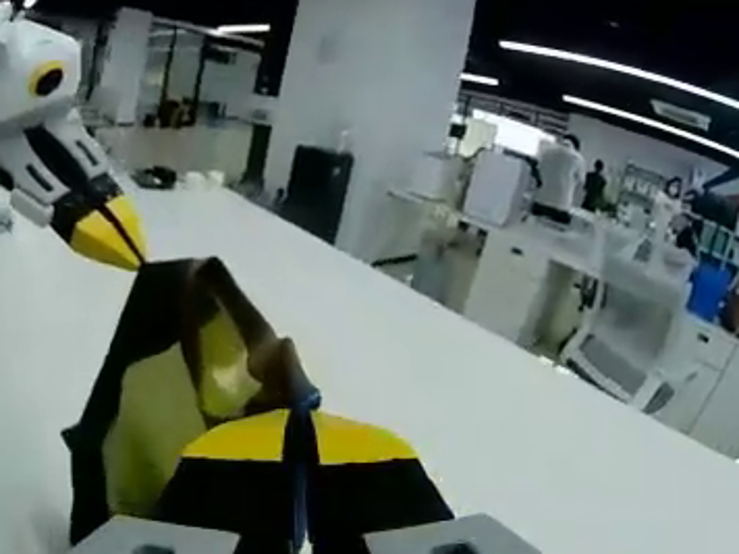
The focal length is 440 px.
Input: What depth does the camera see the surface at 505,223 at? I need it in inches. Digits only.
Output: 97.8
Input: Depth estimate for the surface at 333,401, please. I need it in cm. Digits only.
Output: 70.7
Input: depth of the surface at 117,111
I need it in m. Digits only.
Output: 5.561
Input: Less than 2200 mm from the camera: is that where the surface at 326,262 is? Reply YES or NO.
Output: YES.
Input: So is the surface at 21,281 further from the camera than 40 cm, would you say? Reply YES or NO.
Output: YES.
